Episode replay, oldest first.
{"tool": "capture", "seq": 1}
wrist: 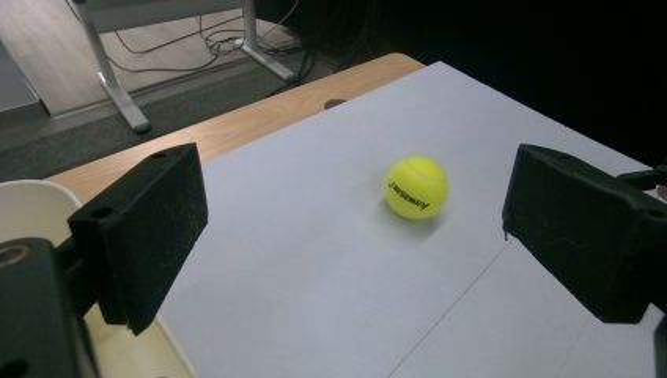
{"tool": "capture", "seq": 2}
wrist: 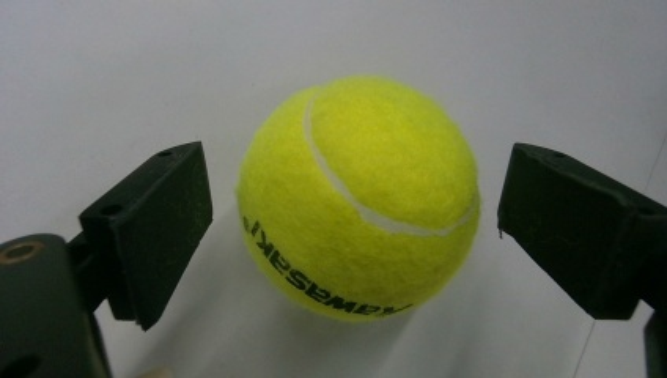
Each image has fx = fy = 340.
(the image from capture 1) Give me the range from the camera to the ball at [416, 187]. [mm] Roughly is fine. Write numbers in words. three hundred thirty-six millimetres
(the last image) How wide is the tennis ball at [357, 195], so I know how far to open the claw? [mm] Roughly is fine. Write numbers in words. fifty-nine millimetres
